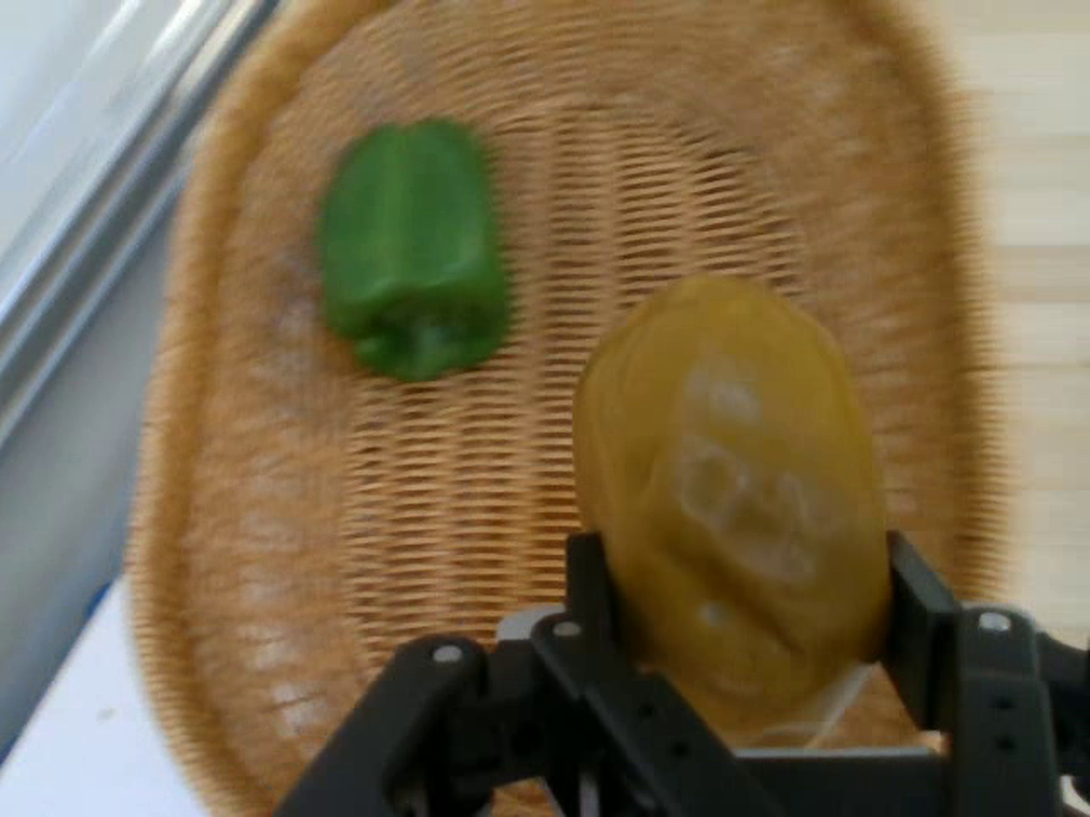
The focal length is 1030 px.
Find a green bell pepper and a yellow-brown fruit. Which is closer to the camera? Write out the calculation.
Green bell pepper: pixel (416, 249), depth ≈ 33.6 cm
Yellow-brown fruit: pixel (731, 484), depth ≈ 15.3 cm
Depths: 15.3 < 33.6
Closer to the camera: yellow-brown fruit
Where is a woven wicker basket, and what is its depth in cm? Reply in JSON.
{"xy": [561, 477], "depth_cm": 37.0}
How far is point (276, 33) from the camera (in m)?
0.380
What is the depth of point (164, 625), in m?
0.309
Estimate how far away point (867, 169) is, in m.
0.368
